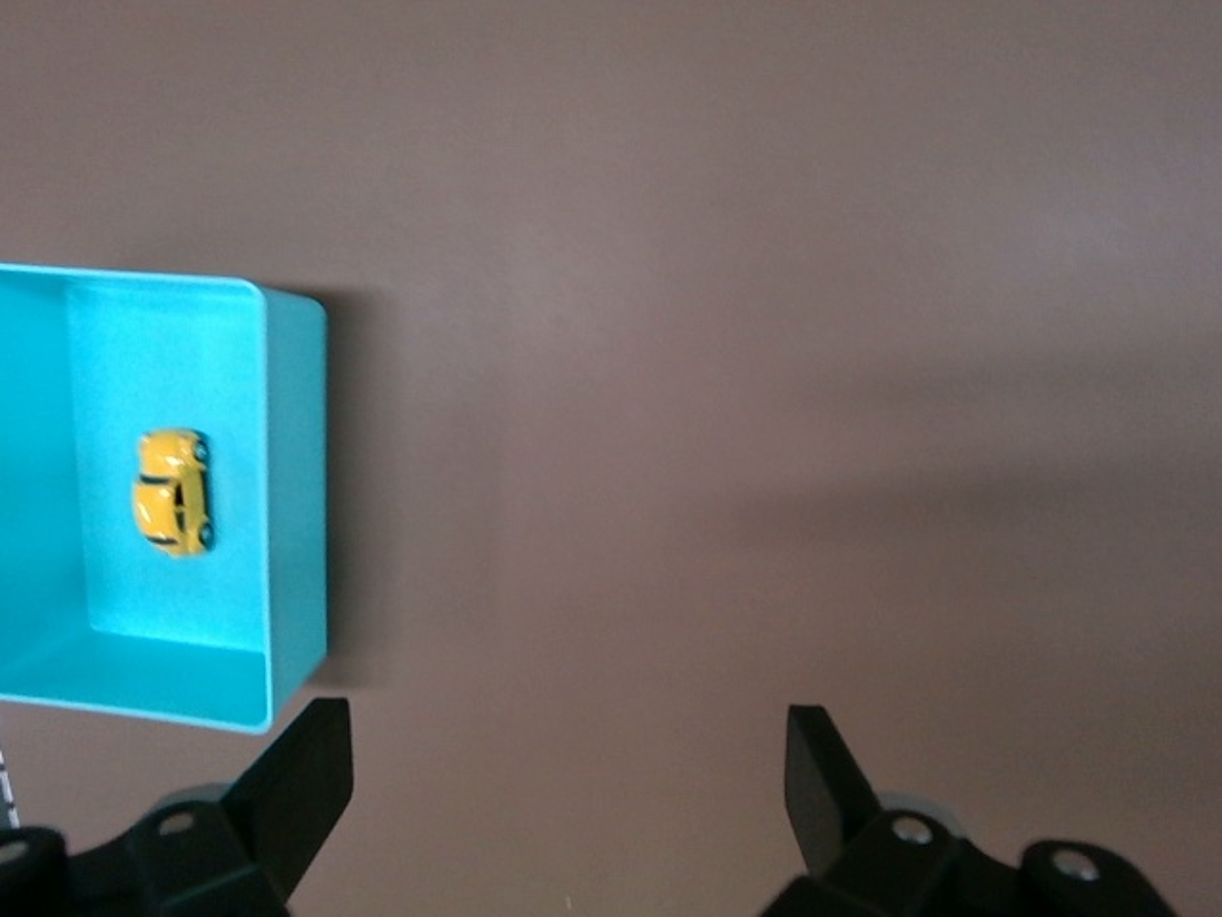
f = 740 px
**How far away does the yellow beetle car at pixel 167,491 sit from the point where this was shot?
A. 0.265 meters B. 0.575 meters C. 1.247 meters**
B

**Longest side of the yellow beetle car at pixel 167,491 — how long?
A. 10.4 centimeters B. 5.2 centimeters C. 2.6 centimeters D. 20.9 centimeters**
A

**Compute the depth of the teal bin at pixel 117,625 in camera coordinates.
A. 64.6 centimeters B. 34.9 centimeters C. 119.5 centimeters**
A

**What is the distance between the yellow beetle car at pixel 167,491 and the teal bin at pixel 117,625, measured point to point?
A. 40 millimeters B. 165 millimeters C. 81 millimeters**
B

